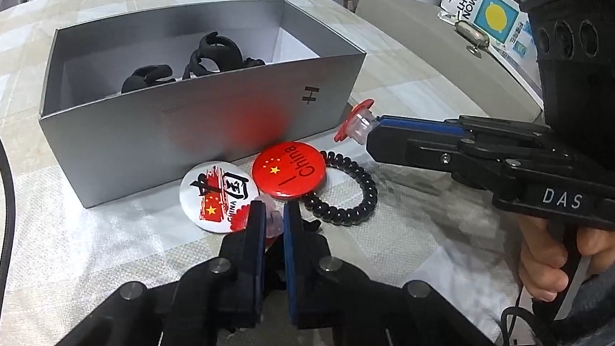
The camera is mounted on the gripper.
Comparing the red tag at (289, 169) with the grey box at (115, 144), which is smaller in real life? the red tag
So in this shot, is the red tag at (289, 169) right or left of the grey box at (115, 144)? right
